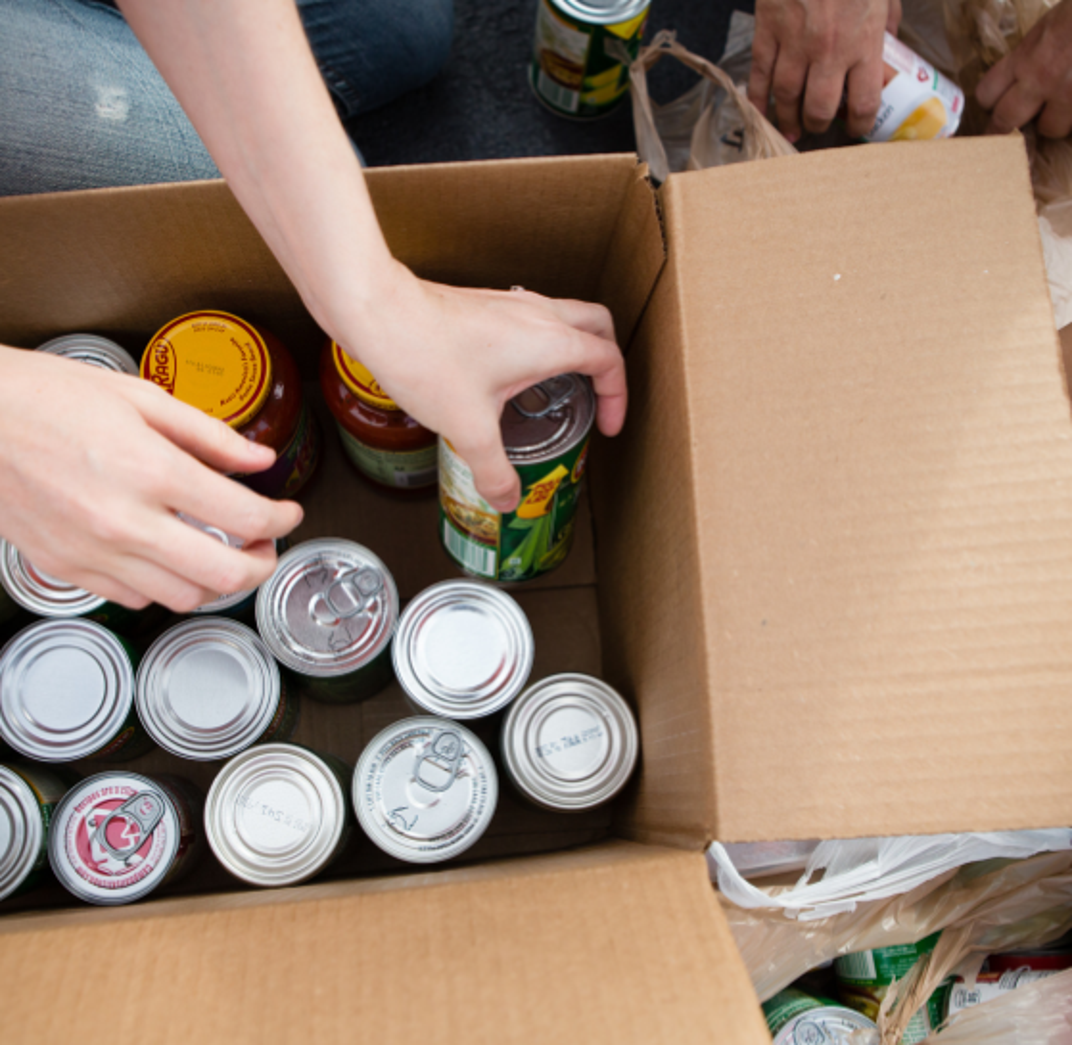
Can the hand, opened 20 cm, get around the canned good @ (543,486)?
Answer:
yes
Can the hand, opened 10 cm, get around the silver can lid @ (275,815)?
Answer:
yes
Can the hand, opened 14 cm, get around the yellow jar lid @ (211,365)?
Answer:
yes
I'd like the real length of the canned good @ (543,486), please. In cm, please. No need to be exact. Tell me briefly.
Answer:
The object referred to as the canned good @ (543,486) is roughly 12 cm long.
What distance is the canned good @ (543,486) from the camera at (cm)? No need to be exact. Tell me briefly.
Answer:
Along the camera's viewing axis, the canned good @ (543,486) is 57 cm out.
